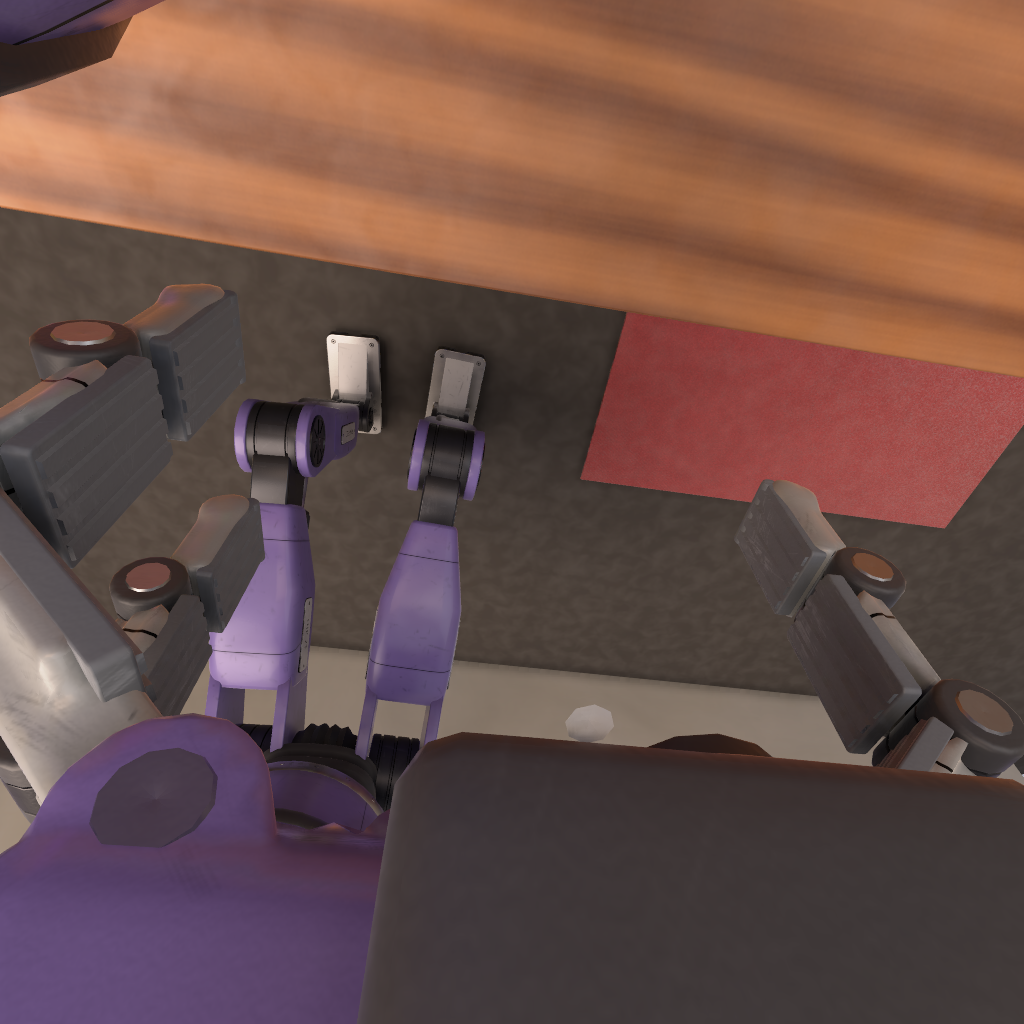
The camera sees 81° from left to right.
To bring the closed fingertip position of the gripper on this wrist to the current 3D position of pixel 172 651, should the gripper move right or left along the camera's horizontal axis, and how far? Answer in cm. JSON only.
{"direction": "left", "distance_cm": 6.7}

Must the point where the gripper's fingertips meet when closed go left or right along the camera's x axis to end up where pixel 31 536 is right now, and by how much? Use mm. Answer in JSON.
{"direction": "left", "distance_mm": 49}

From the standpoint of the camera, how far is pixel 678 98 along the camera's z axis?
0.960 ft

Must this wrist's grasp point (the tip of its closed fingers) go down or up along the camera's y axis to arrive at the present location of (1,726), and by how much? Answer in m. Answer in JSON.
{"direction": "down", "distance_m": 0.028}

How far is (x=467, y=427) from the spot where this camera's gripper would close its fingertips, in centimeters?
75.7

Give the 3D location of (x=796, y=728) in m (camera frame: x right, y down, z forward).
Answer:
(0.823, 0.626, 1.723)

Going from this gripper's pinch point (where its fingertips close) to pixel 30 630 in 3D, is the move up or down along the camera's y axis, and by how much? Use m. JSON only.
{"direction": "down", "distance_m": 0.020}

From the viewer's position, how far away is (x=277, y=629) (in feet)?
2.294

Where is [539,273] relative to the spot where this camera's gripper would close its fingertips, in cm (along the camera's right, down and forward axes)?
(1.6, -12.7, 18.7)

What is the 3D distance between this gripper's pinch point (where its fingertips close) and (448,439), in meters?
0.605

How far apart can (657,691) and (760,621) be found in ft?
1.177

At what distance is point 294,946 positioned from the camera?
35 mm

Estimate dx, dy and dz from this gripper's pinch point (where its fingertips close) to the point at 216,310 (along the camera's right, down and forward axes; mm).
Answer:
(-58, -30, -37)

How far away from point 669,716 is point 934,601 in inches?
30.30

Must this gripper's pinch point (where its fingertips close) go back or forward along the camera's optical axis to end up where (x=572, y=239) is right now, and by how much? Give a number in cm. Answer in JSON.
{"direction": "forward", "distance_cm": 17.7}

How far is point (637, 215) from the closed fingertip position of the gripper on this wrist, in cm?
23.8

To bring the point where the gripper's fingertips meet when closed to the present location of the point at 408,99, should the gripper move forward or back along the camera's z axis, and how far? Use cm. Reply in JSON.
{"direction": "forward", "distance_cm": 13.8}

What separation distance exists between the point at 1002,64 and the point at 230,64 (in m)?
0.369

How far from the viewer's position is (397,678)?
2.356 feet

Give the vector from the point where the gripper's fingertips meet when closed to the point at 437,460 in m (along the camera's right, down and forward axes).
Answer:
(-0.092, -0.055, 0.586)
